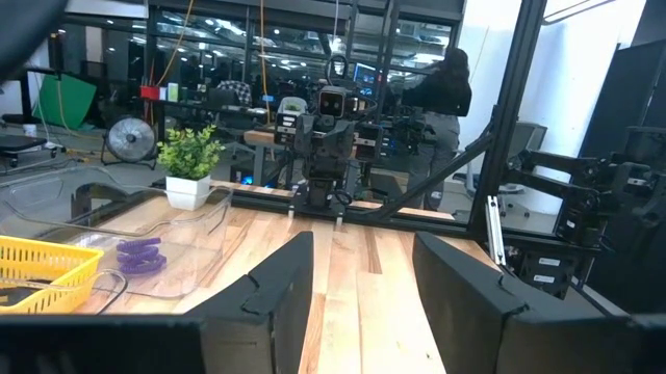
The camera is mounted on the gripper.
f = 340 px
**Which is nearer to the camera, would you say: the surface at (51, 75) or the surface at (481, 216)?
a) the surface at (481, 216) b) the surface at (51, 75)**
a

**What's the distance between the surface at (357, 292) and the surface at (481, 216)?
a) 0.2 m b) 0.4 m**
b

**Next, the distance between the surface at (319, 45) and the surface at (51, 75).
a) 4.8 m b) 1.9 m c) 3.0 m**
c

**Work out how far the surface at (319, 45) is from the camera's viewpoint.
a) 2.4 m b) 3.4 m**
b

**what is distance of the surface at (357, 292) to the camera
a) 0.2 m b) 0.3 m c) 0.5 m**
c

